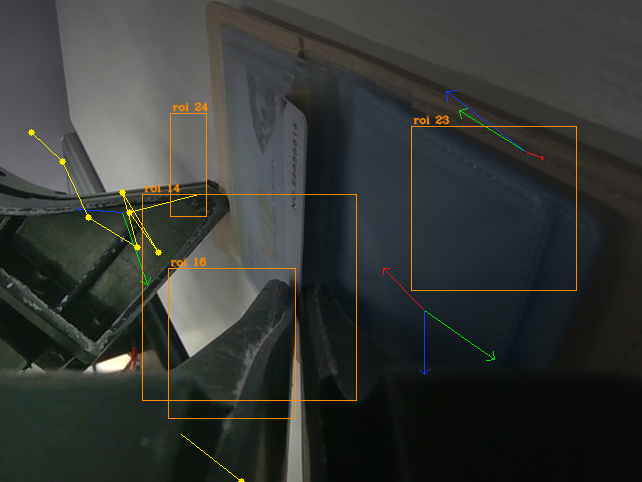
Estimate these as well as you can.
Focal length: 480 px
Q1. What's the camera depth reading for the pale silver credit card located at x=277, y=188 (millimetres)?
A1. Maybe 150 millimetres.

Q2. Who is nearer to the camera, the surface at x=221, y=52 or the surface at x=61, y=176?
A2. The nearer one is the surface at x=221, y=52.

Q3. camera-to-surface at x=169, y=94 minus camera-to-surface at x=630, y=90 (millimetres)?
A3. 172 millimetres farther.

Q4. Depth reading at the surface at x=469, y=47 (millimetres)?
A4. That's 98 millimetres.

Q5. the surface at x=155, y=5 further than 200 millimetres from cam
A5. Yep

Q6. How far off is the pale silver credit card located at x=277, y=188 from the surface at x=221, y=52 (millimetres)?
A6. The distance is about 58 millimetres.

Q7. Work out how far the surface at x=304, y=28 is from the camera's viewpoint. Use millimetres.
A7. The camera is 141 millimetres from the surface at x=304, y=28.

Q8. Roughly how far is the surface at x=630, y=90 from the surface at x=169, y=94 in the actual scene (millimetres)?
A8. Around 221 millimetres, point to point.

